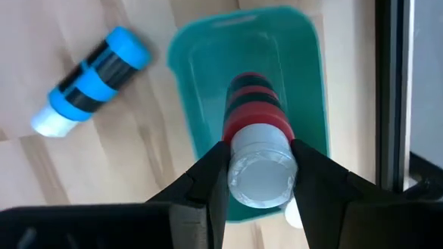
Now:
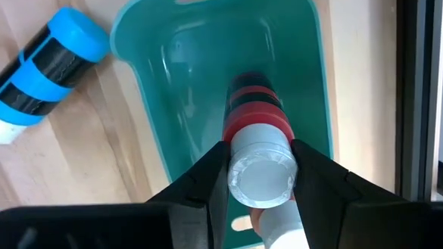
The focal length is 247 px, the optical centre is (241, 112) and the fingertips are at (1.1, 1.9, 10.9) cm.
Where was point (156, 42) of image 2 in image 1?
[188, 53]
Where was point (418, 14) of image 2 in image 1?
[391, 33]
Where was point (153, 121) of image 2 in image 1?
[187, 115]
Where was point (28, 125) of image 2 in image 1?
[81, 120]
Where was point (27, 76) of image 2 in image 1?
[89, 80]
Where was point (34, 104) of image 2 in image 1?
[90, 103]
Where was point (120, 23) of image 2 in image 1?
[176, 41]
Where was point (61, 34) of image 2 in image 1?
[118, 47]
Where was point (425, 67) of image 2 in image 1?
[397, 73]
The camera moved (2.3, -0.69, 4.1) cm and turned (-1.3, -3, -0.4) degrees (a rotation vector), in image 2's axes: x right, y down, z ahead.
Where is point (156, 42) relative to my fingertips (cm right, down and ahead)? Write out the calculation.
Match in image 1: (188, 53)
Lens distortion: small
Corrected for the turn = (188, 53) rotated by (1.3, 3, 0.4) degrees = (202, 47)
Disparity in x = 202 - 156 = 46 px
Pixels from centre = 202 - 241 = -39 px
Depth = (focal length × move right - pixels from centre × move ahead) / disparity = (247 × 2.3 - (-39) × 4.1) / 46 = (568.1 - (-159.9)) / 46 = 728 / 46 = 15.8 cm
Right of the camera = (x - centre x) × depth / focal length = (156 - 241) × 15.8 / 247 = -5.4 cm
Down from the camera = (y - centre y) × depth / focal length = (42 - 112) × 15.8 / 247 = -4.5 cm
Offset = (right, down, depth) - fingertips = (-5.4, -4.5, 15.8) - (1.1, 1.9, 10.9) = (-6.5, -6.4, 4.9) cm
Is that point where the fingertips would close? no
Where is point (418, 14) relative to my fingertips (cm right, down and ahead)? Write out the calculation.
Match in image 1: (391, 33)
Lens distortion: small
Corrected for the turn = (391, 33) rotated by (1.3, 3, 0.4) degrees = (411, 25)
Disparity in y = 25 - 14 = 11 px
Pixels from centre = 25 - 112 = -87 px
Depth = (focal length × move down - pixels from centre × move ahead) / disparity = (247 × (-0.69) - (-87) × 4.1) / 11 = (-170.43 - (-356.7)) / 11 = 186.27 / 11 = 16.9 cm
Right of the camera ≈ 12.3 cm
Down from the camera ≈ -6.8 cm
Offset = (right, down, depth) - fingertips = (12.3, -6.8, 16.9) - (1.1, 1.9, 10.9) = (11.2, -8.7, 6.0) cm
Is that point where the fingertips would close? no
